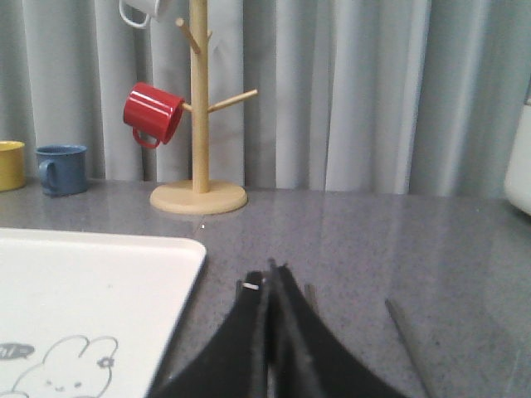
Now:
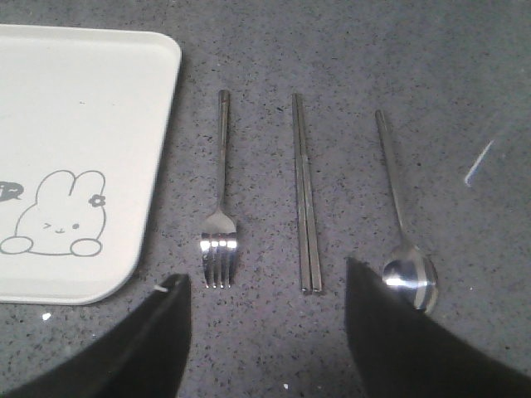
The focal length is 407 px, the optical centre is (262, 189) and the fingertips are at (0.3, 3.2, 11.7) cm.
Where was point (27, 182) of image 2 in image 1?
[40, 345]
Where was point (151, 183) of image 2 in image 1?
[162, 349]
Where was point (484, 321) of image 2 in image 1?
out of view
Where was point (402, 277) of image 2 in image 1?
out of view
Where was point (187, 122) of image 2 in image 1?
[205, 303]
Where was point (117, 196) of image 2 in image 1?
[127, 359]
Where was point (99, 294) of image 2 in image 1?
out of view
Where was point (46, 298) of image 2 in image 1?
out of view
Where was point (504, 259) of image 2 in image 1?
out of view
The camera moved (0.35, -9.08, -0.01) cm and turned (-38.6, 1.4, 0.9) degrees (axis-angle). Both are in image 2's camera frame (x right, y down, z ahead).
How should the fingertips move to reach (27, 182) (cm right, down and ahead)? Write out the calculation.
Same point in image 1: (40, 345)
Lens distortion: small
With the camera's turn undone = (40, 345) rotated by (38.6, -1.4, -0.9) degrees = (32, 63)
Parallax in y = 63 - 182 = -119 px
Pixels from centre = 63 - 189 = -126 px
Depth = (focal length * move down - pixels from centre * move ahead) / parallax = (407 * (-9.08) - (-126) * (-0.01)) / (-119) = (-3695.56 - 1.26) / (-119) = -3696.82 / (-119) = 31.1 cm
Right of the camera: about -17.7 cm
Down from the camera: about -0.5 cm
Offset = (right, down, depth) - fingertips = (-17.7, -0.5, 31.1) - (0.3, 3.2, 11.7) = (-18.0, -3.7, 19.4) cm
Between the fingers? no
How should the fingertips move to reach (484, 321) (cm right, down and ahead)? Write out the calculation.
Same point in image 1: out of view, so can't triangulate
Depth by eye: about 26.2 cm
Right of the camera: about 14.1 cm
Down from the camera: about 8.4 cm
Offset = (right, down, depth) - fingertips = (14.1, 8.4, 26.2) - (0.3, 3.2, 11.7) = (13.8, 5.2, 14.5) cm
Between the fingers? no
